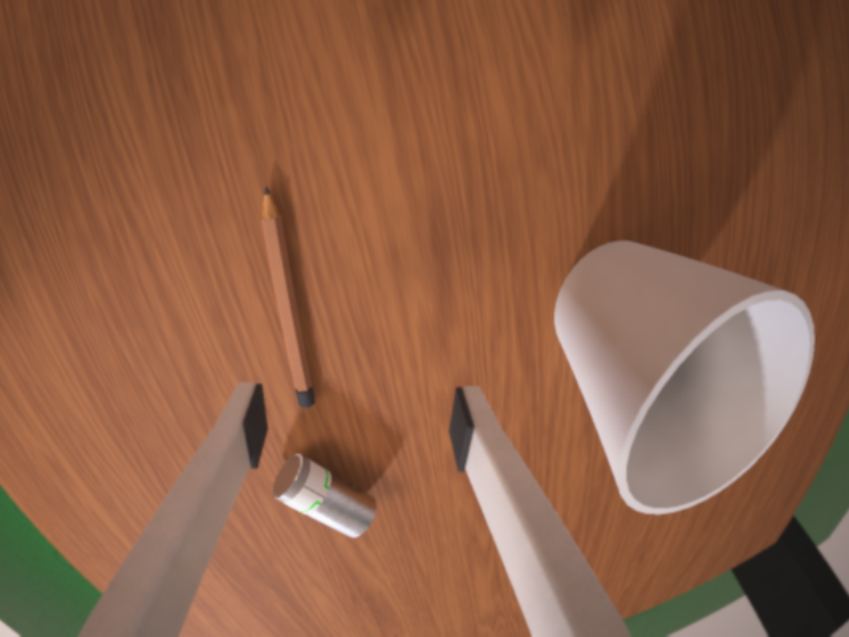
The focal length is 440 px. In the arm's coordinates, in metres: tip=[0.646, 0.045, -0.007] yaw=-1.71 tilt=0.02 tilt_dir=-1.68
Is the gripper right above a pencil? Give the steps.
Pencil: at (285, 300)
Where the gripper would land: (357, 320)
Error right in the image ≈ -0.029 m
Error up in the image ≈ 0.012 m
Image right, in the arm's axes = (cos(yaw), sin(yaw)) = (cos(-1.71), sin(-1.71)) = (-0.139, -0.990)
Image up, in the arm's axes = (-sin(yaw), cos(yaw)) = (0.990, -0.139)
Move = error right × image right + error up × image up = -0.029 × (-0.139, -0.990) + 0.012 × (0.990, -0.139) = (0.016, 0.027) m
Target = tip + move = (0.646, 0.045) + (0.016, 0.027) = (0.662, 0.072) m
Length of the move = √(0.016² + 0.027²) = 0.031 m
Lined up (within 0.02 m)? 0.031 ≥ 0.02, so no
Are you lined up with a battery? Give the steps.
Battery: at (324, 496)
Where the gripper would land: (357, 320)
Error right in the image ≈ -0.016 m
Error up in the image ≈ -0.086 m
Image right, in the arm's axes = (cos(yaw), sin(yaw)) = (cos(-1.71), sin(-1.71)) = (-0.139, -0.990)
Image up, in the arm's axes = (-sin(yaw), cos(yaw)) = (0.990, -0.139)
Move = error right × image right + error up × image up = -0.016 × (-0.139, -0.990) + (-0.086) × (0.990, -0.139) = (-0.083, 0.028) m
Target = tip + move = (0.646, 0.045) + (-0.083, 0.028) = (0.563, 0.073) m
Length of the move = √((-0.083)² + 0.028²) = 0.088 m
Lined up (within 0.02 m)? 0.088 ≥ 0.02, so no
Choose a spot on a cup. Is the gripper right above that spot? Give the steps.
Cup: at (710, 397)
Where the gripper would land: (357, 320)
Error right in the image ≈ 0.151 m
Error up in the image ≈ -0.009 m
Image right, in the arm's axes = (cos(yaw), sin(yaw)) = (cos(-1.71), sin(-1.71)) = (-0.139, -0.990)
Image up, in the arm's axes = (-sin(yaw), cos(yaw)) = (0.990, -0.139)
Move = error right × image right + error up × image up = 0.151 × (-0.139, -0.990) + (-0.009) × (0.990, -0.139) = (-0.030, -0.148) m
Target = tip + move = (0.646, 0.045) + (-0.030, -0.148) = (0.616, -0.103) m
Length of the move = √((-0.030)² + (-0.148)²) = 0.151 m
Lined up (within 0.02 m)? 0.151 ≥ 0.02, so no
